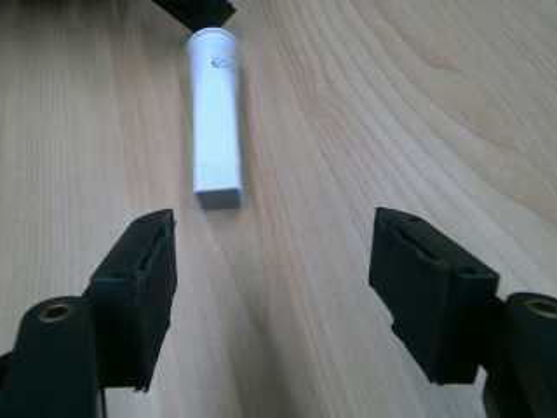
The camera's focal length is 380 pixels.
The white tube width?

18mm

